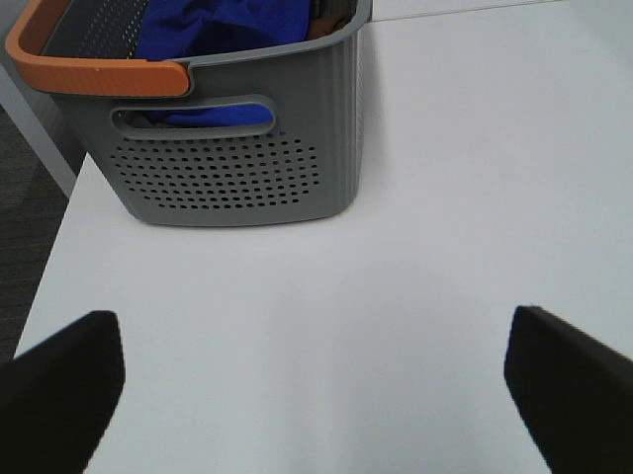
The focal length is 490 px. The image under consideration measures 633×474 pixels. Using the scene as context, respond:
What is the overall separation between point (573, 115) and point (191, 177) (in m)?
0.41

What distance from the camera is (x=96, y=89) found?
33.0cm

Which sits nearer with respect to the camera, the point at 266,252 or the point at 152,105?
the point at 152,105

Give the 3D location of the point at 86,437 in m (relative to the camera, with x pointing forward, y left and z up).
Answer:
(0.103, 0.048, -0.046)

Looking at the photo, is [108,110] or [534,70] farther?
[534,70]

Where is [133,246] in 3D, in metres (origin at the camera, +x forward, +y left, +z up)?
(0.464, 0.172, -0.029)

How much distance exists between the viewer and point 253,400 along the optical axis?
361mm

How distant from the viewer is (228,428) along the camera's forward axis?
1.147 ft

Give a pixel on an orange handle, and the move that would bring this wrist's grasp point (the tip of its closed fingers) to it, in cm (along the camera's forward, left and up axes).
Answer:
(98,73), offset (19.9, 14.1, 12.4)

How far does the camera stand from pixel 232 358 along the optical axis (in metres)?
0.38

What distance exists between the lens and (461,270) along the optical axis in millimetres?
416

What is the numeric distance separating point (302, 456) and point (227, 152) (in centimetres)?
22.7

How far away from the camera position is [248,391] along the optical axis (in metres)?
0.36

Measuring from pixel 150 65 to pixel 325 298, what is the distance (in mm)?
223

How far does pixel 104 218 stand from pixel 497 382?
1.265 feet

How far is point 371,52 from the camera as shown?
0.64 metres

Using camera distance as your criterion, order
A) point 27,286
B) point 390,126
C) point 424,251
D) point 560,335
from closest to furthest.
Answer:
point 560,335, point 424,251, point 390,126, point 27,286

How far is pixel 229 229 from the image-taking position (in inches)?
18.40
